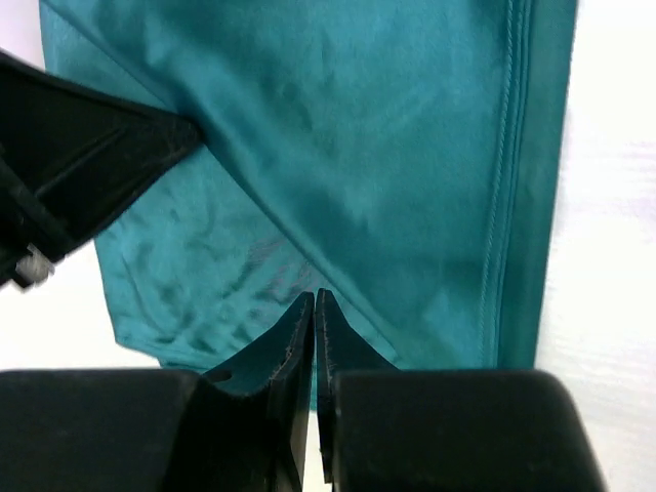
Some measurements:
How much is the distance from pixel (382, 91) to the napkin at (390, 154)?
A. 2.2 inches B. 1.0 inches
B. 1.0 inches
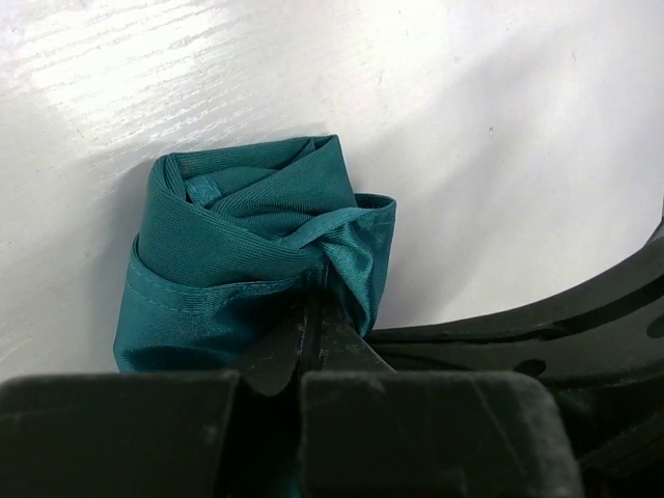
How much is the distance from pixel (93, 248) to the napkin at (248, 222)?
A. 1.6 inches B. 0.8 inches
A. 1.6 inches
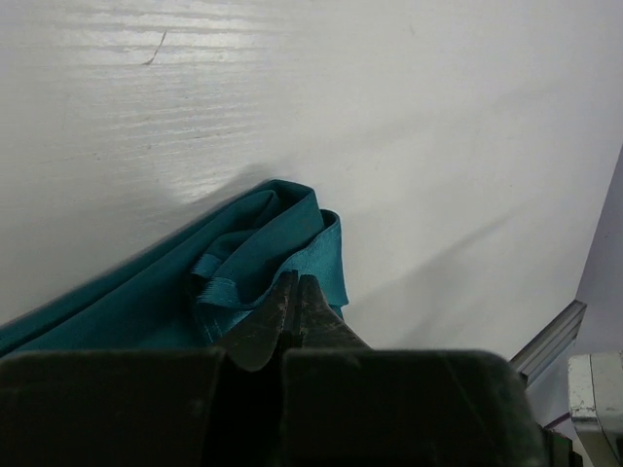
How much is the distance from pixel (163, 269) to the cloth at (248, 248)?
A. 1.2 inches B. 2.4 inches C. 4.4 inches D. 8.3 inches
A. 1.2 inches
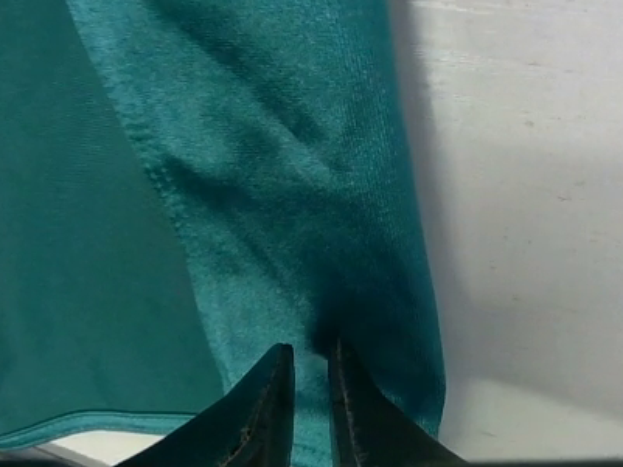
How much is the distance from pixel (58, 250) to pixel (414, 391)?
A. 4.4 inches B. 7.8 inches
A. 4.4 inches
